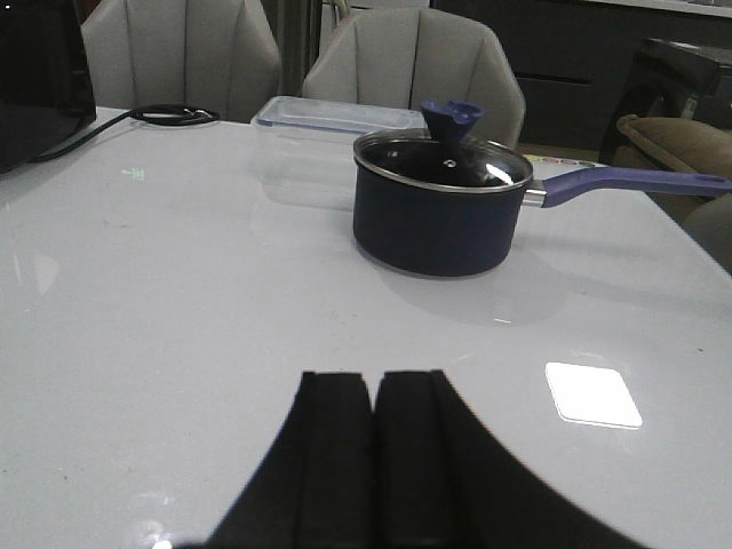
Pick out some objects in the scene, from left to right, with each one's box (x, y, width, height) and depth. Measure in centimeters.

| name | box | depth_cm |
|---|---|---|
| black monitor | [0, 0, 96, 173] | 67.7 |
| black cable | [29, 104, 192, 60] | 88.7 |
| beige chair | [82, 0, 198, 121] | 147.4 |
| beige chair | [303, 8, 222, 138] | 130.6 |
| dark blue saucepan | [353, 102, 379, 175] | 47.9 |
| brown cushion | [616, 114, 116, 64] | 144.1 |

